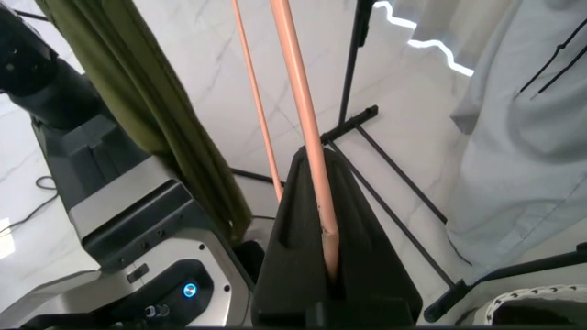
Relative to the camera, the point at (517, 56) sits at a depth of 55.3 centimeters.
Looking through the camera, the point at (201, 275) is about 36.6 centimeters away.
Of the point at (403, 149) and the point at (124, 222), nearest the camera position is the point at (124, 222).
